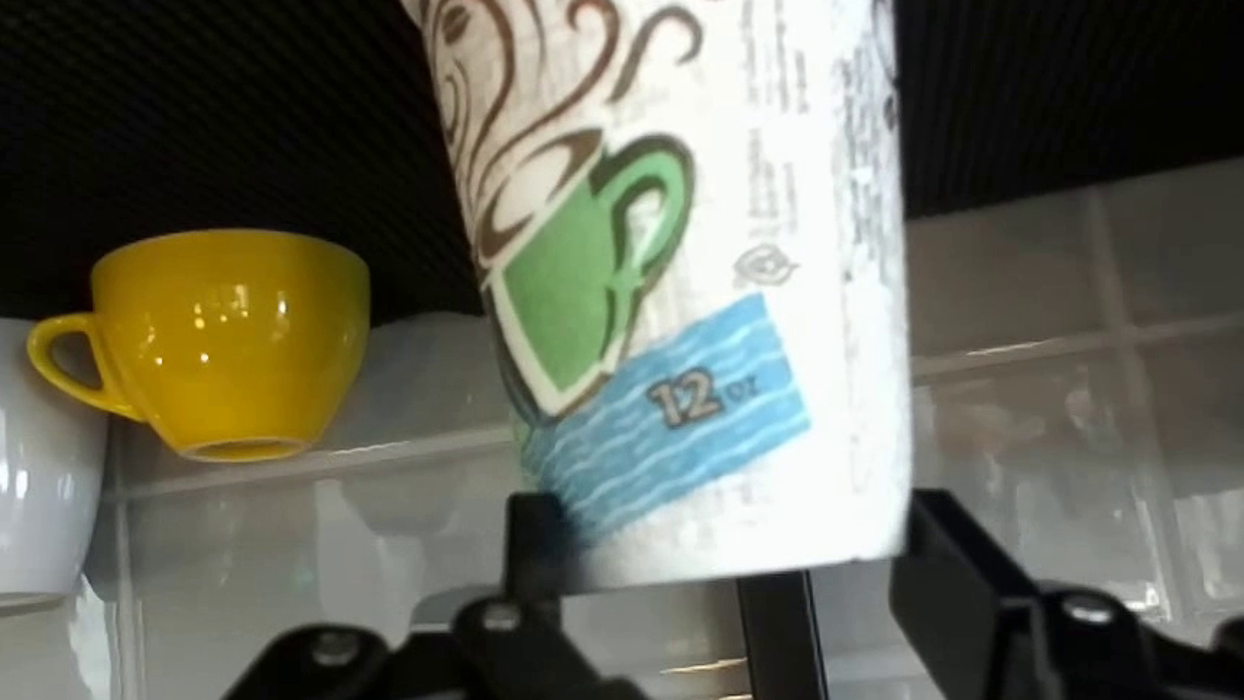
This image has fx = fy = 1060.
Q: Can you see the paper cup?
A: Yes
